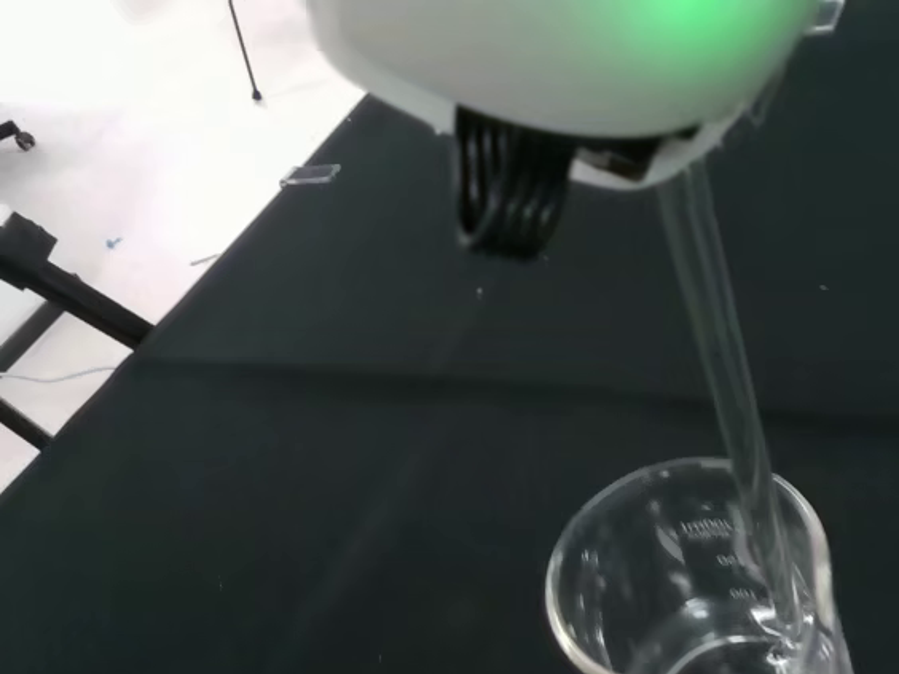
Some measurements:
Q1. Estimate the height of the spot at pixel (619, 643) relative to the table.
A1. approximately 6.1 centimetres

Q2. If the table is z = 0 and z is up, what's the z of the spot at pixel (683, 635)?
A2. approximately 3.9 centimetres

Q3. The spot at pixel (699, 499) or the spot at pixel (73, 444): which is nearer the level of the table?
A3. the spot at pixel (73, 444)

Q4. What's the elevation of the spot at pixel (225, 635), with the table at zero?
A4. approximately 0.0 centimetres

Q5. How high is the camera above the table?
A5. approximately 29.0 centimetres

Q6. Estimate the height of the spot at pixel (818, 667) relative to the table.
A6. approximately 9.0 centimetres

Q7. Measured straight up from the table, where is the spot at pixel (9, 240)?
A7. approximately 7.9 centimetres

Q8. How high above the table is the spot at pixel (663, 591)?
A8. approximately 5.8 centimetres

